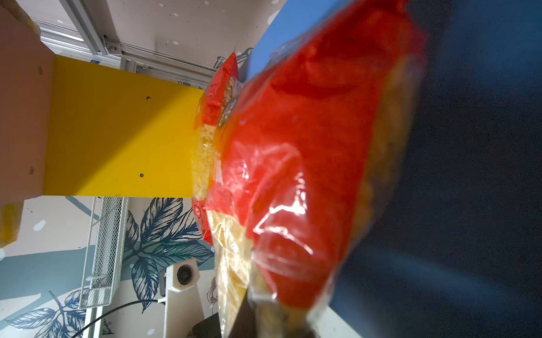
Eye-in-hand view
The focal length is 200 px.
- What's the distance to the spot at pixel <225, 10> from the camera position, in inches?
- 15.9 in
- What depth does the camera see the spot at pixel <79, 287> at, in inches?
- 18.4 in
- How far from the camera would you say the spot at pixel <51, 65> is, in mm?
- 289 mm
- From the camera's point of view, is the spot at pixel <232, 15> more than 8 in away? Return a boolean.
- True
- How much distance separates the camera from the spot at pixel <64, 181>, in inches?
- 12.0 in
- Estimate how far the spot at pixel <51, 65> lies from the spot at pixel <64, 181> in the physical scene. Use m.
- 0.163 m
